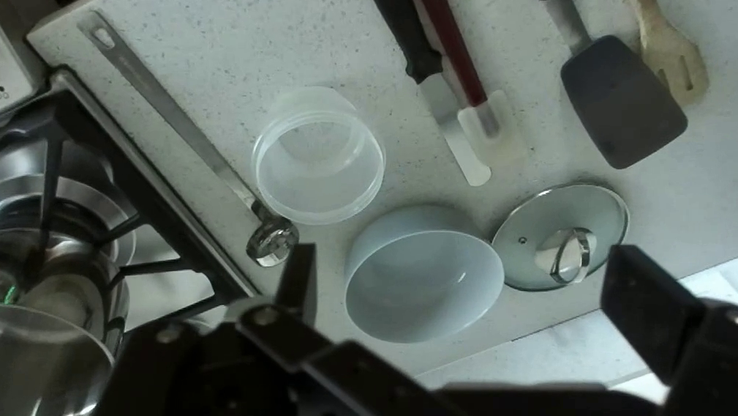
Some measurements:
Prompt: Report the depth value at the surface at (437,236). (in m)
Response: Approximately 0.605 m.

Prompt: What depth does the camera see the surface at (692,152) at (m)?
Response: Approximately 0.613 m.

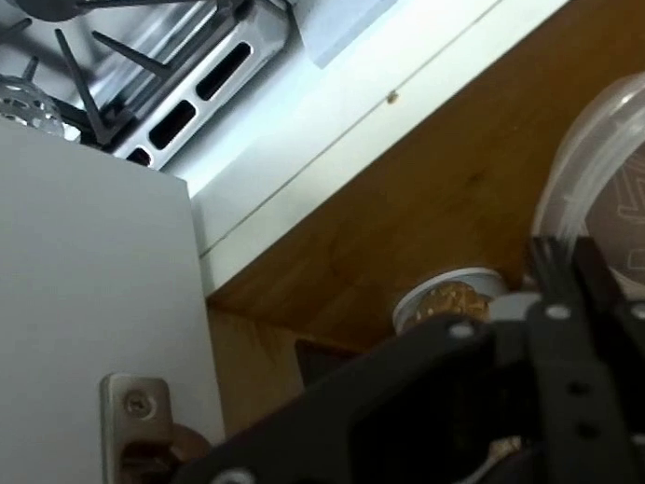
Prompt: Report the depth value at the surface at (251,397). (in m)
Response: Approximately 0.262 m.

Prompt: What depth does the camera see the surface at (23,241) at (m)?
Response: Approximately 0.226 m.

